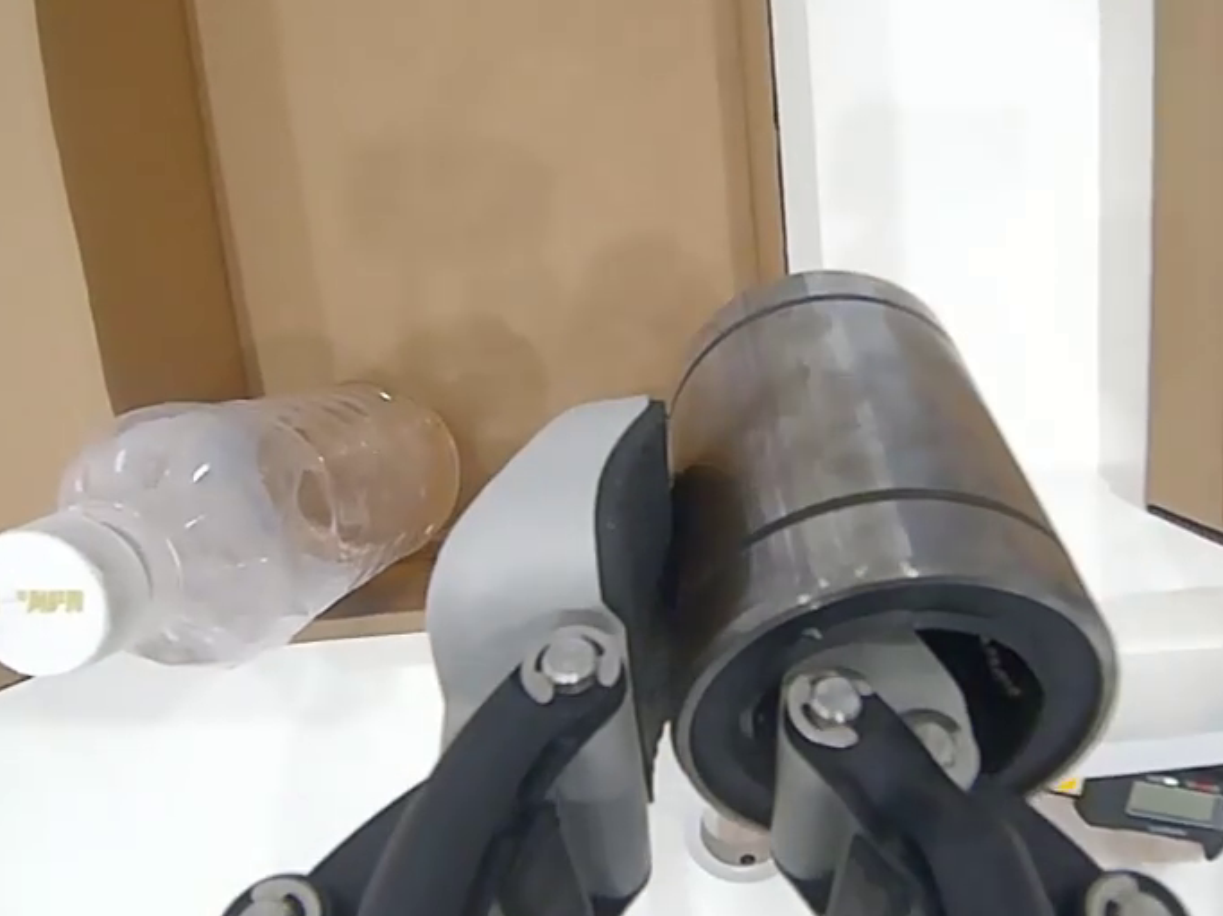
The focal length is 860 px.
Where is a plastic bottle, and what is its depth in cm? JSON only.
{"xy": [201, 533], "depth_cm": 19.4}
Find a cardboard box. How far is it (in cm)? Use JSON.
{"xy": [90, 60], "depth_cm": 26.2}
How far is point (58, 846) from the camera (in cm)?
36.9
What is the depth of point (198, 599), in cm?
19.3
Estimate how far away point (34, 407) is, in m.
0.272
